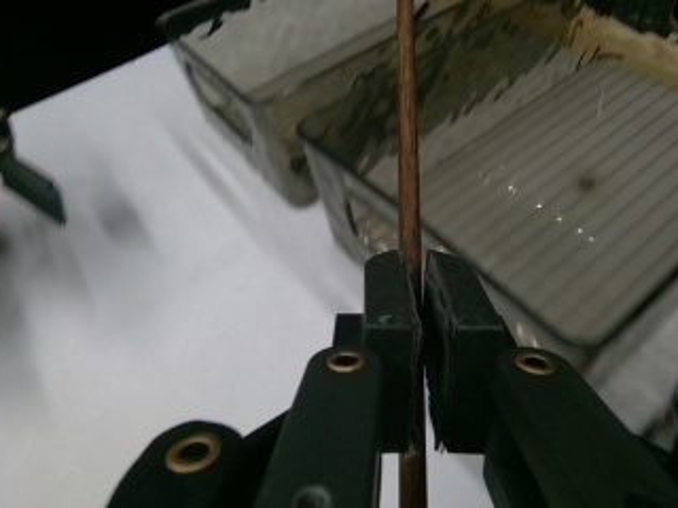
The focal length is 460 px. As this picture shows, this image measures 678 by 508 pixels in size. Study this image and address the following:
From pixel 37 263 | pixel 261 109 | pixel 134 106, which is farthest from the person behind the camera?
pixel 134 106

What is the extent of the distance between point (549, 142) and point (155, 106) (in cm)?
31.7

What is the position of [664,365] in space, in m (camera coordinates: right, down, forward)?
(0.136, 0.047, 0.184)

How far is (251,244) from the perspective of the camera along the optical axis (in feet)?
0.91

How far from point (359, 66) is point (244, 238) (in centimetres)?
11.9

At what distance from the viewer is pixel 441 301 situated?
80 mm

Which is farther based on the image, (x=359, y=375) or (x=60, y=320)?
(x=60, y=320)

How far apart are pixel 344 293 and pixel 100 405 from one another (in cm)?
13.1

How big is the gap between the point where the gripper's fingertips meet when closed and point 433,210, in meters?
0.16

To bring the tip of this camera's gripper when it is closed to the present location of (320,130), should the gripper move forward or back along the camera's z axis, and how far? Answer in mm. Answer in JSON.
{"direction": "forward", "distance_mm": 105}

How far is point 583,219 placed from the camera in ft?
0.78

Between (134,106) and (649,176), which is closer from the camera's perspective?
(649,176)

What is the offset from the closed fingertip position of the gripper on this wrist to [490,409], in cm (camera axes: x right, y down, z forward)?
(0.8, 1.8, -4.1)

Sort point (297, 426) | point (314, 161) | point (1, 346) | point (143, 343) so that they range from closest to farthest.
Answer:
point (297, 426), point (314, 161), point (143, 343), point (1, 346)

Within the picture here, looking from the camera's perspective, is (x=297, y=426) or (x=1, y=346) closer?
(x=297, y=426)

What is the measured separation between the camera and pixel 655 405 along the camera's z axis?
0.575 ft

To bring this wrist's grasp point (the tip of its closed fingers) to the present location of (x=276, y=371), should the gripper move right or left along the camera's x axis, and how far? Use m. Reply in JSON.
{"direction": "left", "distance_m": 0.045}

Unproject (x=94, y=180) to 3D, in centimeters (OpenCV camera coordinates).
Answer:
(-18.1, -5.4, 35.2)

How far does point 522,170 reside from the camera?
270 mm

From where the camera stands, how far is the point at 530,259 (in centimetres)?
23.0

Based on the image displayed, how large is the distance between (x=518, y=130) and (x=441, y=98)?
69mm

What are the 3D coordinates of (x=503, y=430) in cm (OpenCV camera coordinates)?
(2.4, 2.6, 6.6)

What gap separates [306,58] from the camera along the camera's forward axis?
15.50 inches

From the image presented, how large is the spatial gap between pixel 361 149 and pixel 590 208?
12.8 cm

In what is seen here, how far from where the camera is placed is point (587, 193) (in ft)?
0.81

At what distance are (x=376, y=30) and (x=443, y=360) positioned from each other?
399 millimetres

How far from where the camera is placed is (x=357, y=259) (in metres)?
0.25
